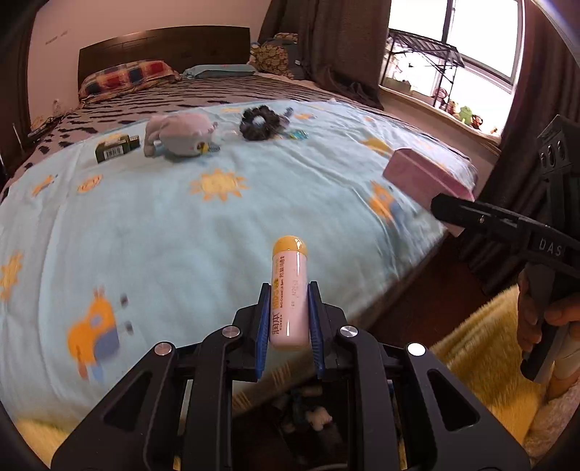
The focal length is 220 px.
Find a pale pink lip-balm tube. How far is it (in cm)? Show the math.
Position in the image: (289, 290)
Edge pixels: (271, 292), (307, 291)
Apparent size = sqrt((307 - 271)**2 + (292 - 291)**2) = 36 px
Physical size ~ 1.8 cm
Depth = focal length * physical size / apparent size = 220 * 1.8 / 36 = 11.0 cm
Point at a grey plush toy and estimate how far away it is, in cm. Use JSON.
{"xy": [178, 134], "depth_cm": 23.7}
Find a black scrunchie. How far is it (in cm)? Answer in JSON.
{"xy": [261, 122], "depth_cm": 32.3}
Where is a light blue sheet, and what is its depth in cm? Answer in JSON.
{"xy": [181, 225], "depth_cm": 17.2}
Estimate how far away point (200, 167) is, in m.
0.250
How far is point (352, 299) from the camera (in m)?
0.174
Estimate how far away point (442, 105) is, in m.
1.274
